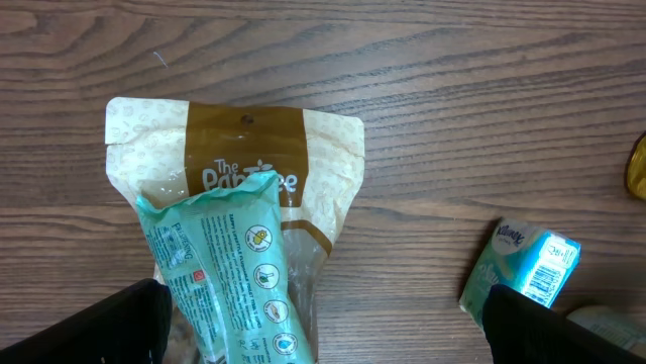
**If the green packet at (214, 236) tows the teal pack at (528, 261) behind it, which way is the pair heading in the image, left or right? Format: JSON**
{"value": "left"}

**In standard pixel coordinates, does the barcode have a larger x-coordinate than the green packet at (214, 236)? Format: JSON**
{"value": "yes"}

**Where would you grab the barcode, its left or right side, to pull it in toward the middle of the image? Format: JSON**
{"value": "left"}

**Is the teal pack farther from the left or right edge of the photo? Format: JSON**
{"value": "left"}

